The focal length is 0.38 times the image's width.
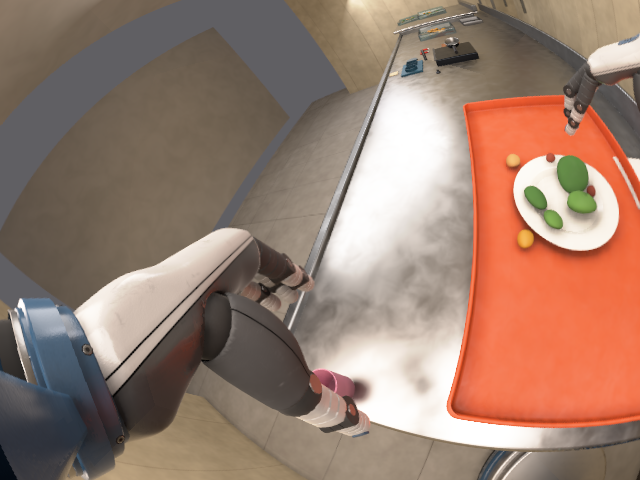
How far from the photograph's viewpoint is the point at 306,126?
13.539 feet

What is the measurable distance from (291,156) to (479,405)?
3761mm

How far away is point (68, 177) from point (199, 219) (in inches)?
86.82

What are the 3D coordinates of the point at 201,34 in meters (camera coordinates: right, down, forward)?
(-2.335, -4.050, 3.186)

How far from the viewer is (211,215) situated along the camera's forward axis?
3.721 m

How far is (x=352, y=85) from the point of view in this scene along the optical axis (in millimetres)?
3867

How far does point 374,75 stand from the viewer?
11.625 ft

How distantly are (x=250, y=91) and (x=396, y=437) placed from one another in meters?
5.593

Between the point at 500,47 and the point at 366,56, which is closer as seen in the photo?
the point at 500,47

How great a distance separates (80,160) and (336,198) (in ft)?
11.751

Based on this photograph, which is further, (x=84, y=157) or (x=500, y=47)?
(x=84, y=157)

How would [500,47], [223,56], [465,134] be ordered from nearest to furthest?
[465,134]
[500,47]
[223,56]

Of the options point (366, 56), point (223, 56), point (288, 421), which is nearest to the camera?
point (288, 421)

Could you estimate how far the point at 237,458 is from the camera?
96.3 centimetres

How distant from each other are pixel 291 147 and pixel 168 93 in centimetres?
235.8

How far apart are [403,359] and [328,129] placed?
3638mm

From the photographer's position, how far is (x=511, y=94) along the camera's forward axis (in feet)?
1.988

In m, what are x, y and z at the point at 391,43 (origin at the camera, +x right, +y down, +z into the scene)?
(1.149, -3.158, 2.909)

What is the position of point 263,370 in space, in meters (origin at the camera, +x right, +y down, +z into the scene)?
(-0.025, 0.057, 0.095)

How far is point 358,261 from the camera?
60.7 cm

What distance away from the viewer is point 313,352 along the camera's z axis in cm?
52.3

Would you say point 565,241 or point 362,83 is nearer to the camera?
point 565,241

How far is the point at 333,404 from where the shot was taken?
127mm
